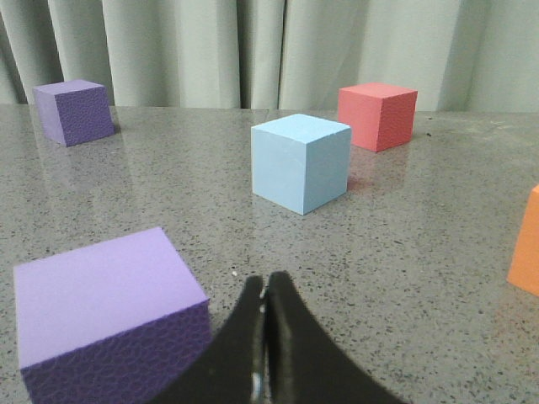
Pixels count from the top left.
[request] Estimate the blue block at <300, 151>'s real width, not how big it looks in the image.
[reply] 0.082 meters
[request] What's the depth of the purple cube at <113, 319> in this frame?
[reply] Roughly 0.143 meters.
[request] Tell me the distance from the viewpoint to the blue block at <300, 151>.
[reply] Approximately 0.314 meters.
